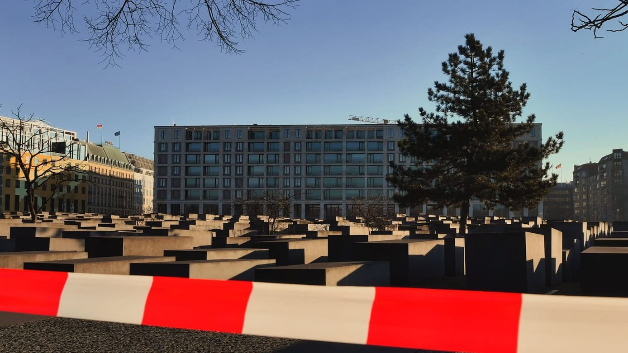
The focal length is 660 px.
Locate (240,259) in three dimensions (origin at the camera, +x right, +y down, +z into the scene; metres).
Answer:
(-1.24, 1.40, 11.09)

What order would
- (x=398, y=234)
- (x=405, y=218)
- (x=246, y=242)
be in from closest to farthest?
(x=246, y=242) → (x=398, y=234) → (x=405, y=218)

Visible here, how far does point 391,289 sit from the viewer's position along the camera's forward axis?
10.0 ft

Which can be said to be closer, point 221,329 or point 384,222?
point 221,329

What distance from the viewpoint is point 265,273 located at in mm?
8263

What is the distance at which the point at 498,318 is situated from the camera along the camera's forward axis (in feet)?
9.11

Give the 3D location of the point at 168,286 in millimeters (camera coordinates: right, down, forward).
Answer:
(-794, 601, 3604)

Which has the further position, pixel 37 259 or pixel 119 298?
pixel 37 259

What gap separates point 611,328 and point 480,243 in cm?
849

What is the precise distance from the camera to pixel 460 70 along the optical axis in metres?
40.5

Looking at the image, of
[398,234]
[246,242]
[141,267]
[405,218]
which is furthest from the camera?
[405,218]

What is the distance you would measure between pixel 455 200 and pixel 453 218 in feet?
88.0

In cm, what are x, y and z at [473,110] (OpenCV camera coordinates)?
(961, -399, 3961)

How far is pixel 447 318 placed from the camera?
2.87 metres

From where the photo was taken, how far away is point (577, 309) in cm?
266

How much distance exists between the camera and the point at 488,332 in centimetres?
279

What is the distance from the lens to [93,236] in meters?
16.8

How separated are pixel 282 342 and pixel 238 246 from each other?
8.67m

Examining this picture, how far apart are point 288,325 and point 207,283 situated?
1.88ft

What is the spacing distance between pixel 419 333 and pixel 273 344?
375 cm

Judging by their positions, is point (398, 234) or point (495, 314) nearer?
point (495, 314)

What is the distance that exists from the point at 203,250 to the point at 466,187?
2891cm

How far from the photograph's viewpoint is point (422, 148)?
3948cm
